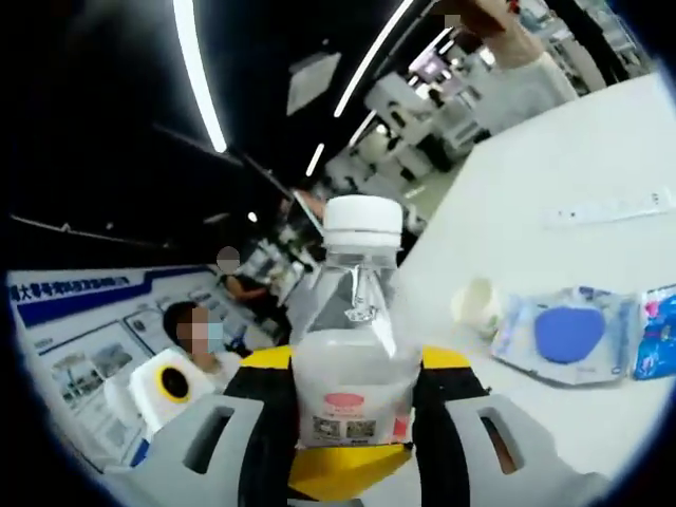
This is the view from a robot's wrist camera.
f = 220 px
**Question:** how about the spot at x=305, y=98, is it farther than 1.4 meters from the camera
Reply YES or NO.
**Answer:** YES

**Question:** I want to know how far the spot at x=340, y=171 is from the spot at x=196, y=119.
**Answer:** About 344.1 centimeters, straight-line.

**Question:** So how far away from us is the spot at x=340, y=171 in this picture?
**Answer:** Depth: 488.8 centimeters.

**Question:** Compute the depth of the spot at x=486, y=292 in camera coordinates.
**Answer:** That's 26.2 centimeters.

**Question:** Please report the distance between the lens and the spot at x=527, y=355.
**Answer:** Roughly 19.5 centimeters from the viewpoint.

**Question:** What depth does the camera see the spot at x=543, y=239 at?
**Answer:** Maybe 29.5 centimeters.

